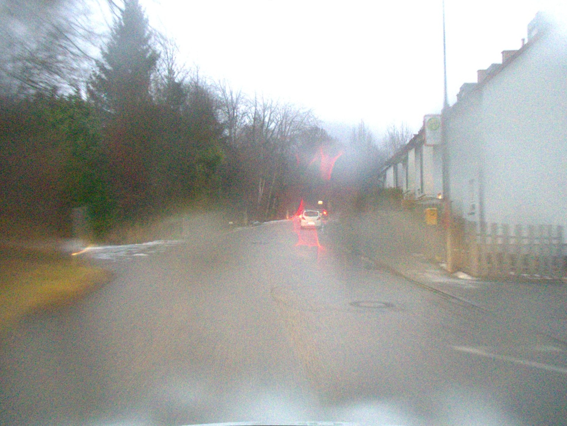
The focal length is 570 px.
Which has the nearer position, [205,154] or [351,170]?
[205,154]

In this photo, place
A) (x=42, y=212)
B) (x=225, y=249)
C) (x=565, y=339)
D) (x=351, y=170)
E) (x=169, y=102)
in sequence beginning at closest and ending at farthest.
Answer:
(x=565, y=339) < (x=42, y=212) < (x=225, y=249) < (x=169, y=102) < (x=351, y=170)

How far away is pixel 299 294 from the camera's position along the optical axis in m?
10.7

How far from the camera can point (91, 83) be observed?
14.3m

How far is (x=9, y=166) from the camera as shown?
522 inches

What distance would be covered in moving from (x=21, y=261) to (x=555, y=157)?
16.0 m

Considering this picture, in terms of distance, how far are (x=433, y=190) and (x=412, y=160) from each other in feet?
32.1

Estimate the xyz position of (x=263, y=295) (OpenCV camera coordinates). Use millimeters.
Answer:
(-376, 1425, 10445)

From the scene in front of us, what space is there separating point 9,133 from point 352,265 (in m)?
9.55

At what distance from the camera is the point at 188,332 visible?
707cm

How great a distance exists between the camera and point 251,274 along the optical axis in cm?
1364

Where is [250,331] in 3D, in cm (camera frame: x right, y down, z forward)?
(-42, 141, 719)

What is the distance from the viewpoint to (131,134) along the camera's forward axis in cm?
3016

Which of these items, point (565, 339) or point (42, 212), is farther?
point (42, 212)

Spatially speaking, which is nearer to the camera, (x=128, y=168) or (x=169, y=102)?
(x=128, y=168)

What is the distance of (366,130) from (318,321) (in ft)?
167

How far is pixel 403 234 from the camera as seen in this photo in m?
20.6

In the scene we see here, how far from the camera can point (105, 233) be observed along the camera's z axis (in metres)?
25.9

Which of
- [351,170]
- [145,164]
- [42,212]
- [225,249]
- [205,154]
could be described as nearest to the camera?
[42,212]

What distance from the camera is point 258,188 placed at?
76.2 m

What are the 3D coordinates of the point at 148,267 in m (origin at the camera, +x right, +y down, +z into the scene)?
(-3.55, 1.36, 14.96)

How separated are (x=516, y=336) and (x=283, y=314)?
311 cm

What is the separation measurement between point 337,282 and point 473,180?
416 inches
